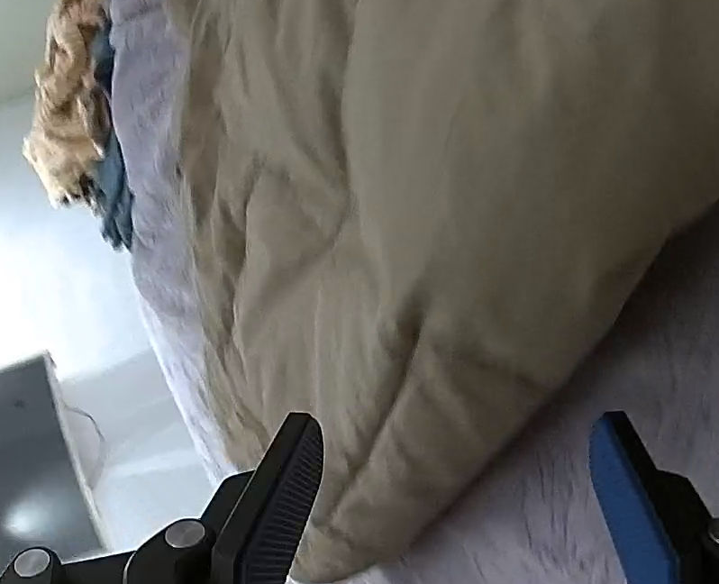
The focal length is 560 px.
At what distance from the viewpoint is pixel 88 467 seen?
1596 mm

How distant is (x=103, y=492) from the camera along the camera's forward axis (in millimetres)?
1561

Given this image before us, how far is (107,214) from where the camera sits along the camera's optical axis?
107.3 cm

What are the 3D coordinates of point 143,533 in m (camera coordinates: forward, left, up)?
(1.516, 0.694, -0.734)

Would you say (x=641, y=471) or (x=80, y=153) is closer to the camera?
(x=641, y=471)

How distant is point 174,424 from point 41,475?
0.502 meters

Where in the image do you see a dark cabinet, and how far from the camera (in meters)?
(19, 464), 1.478 meters

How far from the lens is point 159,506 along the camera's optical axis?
1590 mm

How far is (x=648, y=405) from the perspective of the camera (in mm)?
117

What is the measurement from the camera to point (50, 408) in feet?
5.307

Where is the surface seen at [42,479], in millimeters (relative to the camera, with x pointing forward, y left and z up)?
(1473, 1020, -573)

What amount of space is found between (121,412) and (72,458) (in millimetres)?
254

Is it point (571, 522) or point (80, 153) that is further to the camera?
point (80, 153)

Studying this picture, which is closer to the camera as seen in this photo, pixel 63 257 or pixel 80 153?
pixel 80 153

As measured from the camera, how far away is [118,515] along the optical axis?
1.529 m

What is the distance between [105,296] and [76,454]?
643mm

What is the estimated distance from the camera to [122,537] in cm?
148.9
